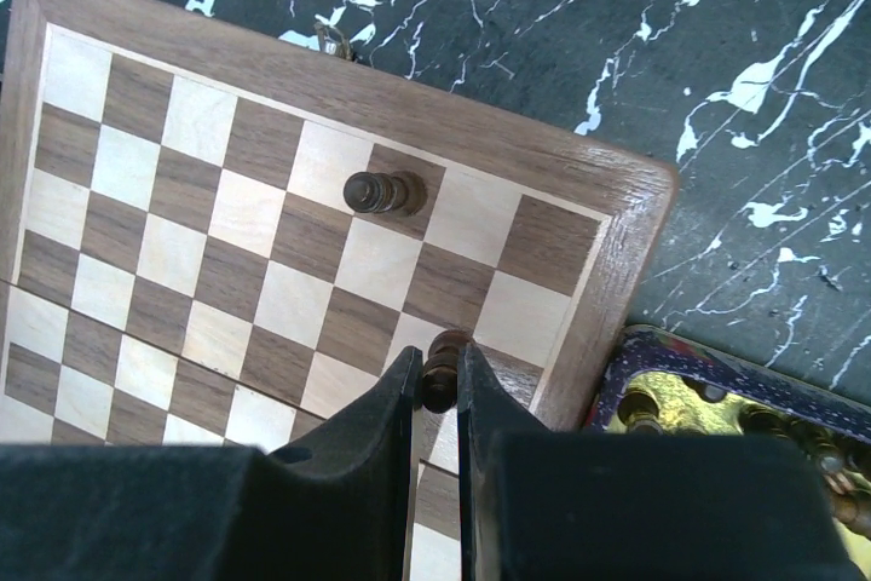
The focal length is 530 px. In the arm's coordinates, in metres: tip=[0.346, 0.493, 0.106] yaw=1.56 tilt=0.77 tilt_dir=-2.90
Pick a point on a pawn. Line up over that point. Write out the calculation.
Pawn: pixel (375, 193)
Going straight down, the gripper lands at: (448, 350)
Gap right in the picture ≈ -0.024 m
Gap up in the picture ≈ 0.047 m
Picture right, in the arm's axes = (cos(yaw), sin(yaw)) = (cos(1.56), sin(1.56)) = (0.011, 1.000)
Picture up, in the arm's axes = (-sin(yaw), cos(yaw)) = (-1.000, 0.011)
Move = gap right · picture right + gap up · picture up = -0.024 · (0.011, 1.000) + 0.047 · (-1.000, 0.011) = (-0.047, -0.023) m
Goal = tip + move = (0.346, 0.493) + (-0.047, -0.023) = (0.299, 0.470) m
Distance to move = √((-0.047)² + (-0.023)²) = 0.052 m
Lined up before the move (within 0.02 m)? 0.052 ≥ 0.02, so no
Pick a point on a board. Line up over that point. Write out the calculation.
Board: pixel (205, 303)
Going straight down, the gripper lands at: (448, 350)
Gap right in the picture ≈ -0.123 m
Gap up in the picture ≈ 0.004 m
Picture right, in the arm's axes = (cos(yaw), sin(yaw)) = (cos(1.56), sin(1.56)) = (0.011, 1.000)
Picture up, in the arm's axes = (-sin(yaw), cos(yaw)) = (-1.000, 0.011)
Move = gap right · picture right + gap up · picture up = -0.123 · (0.011, 1.000) + 0.004 · (-1.000, 0.011) = (-0.005, -0.123) m
Goal = tip + move = (0.346, 0.493) + (-0.005, -0.123) = (0.341, 0.370) m
Distance to move = √((-0.005)² + (-0.123)²) = 0.123 m
Lined up before the move (within 0.02 m)? 0.123 ≥ 0.02, so no
